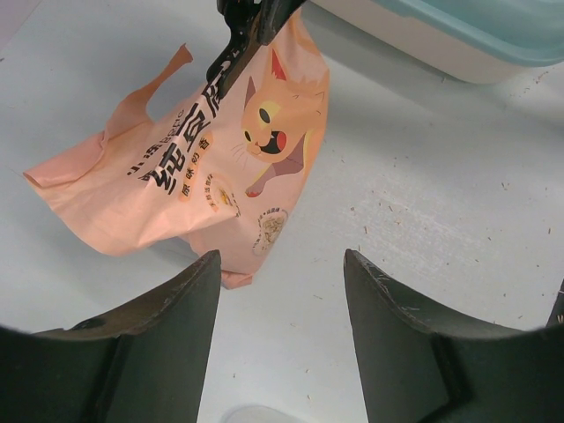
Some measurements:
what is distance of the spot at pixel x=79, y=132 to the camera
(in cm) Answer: Looks like 38.8 cm.
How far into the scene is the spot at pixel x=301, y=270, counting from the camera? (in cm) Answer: Roughly 37.4 cm.
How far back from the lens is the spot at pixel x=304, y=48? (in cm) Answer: 28.7 cm or so.
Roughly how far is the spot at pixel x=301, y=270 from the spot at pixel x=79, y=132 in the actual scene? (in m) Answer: The distance is about 0.297 m.
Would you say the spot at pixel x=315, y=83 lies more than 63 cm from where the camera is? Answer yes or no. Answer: No
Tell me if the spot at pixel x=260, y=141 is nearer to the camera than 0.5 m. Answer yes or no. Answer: Yes
